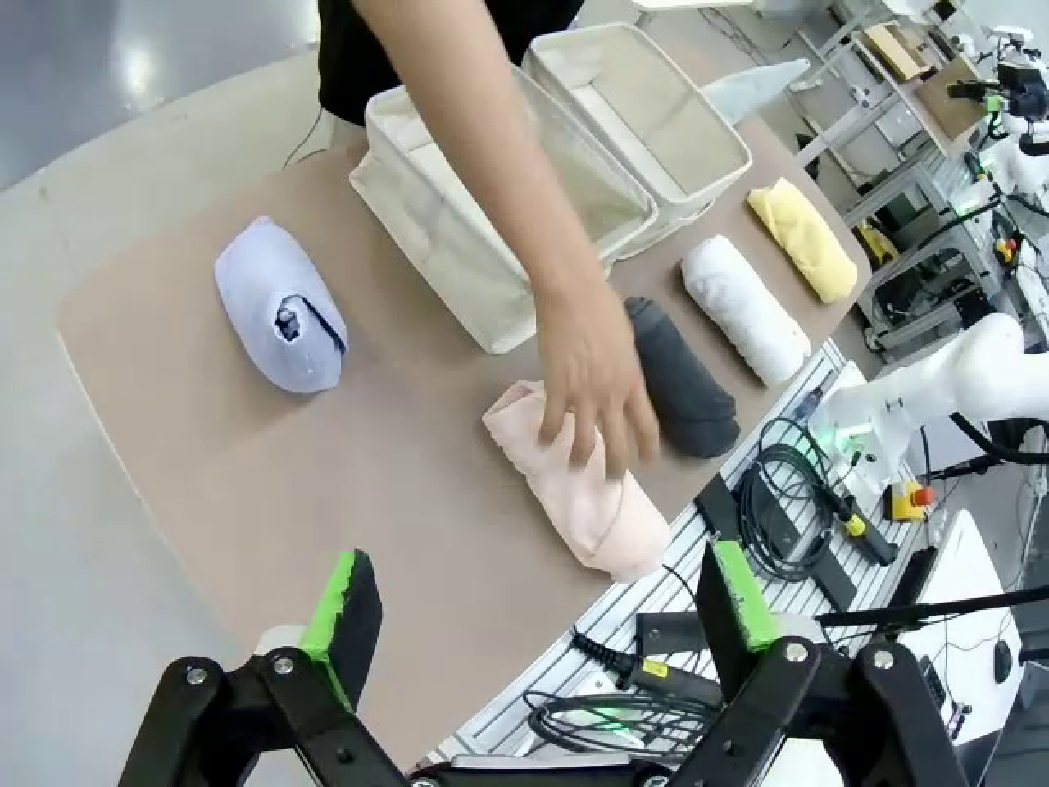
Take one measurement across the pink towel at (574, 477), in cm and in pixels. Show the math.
Real size ≈ 23.8 cm
Edge pixels: (510, 389), (646, 574)
Apparent size = √((646 − 510)² + (574 − 389)²) = 230 px
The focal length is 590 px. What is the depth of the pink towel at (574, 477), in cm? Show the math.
Depth = focal length × real size / apparent size = 590 × 23.8 / 230 = 61.1 cm
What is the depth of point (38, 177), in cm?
126.1
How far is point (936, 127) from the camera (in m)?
1.47
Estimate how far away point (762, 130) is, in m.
1.01
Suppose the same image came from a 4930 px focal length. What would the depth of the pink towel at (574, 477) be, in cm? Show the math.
Depth = focal length × real size / apparent size = 4930 × 23.8 / 230 = 510.1 cm
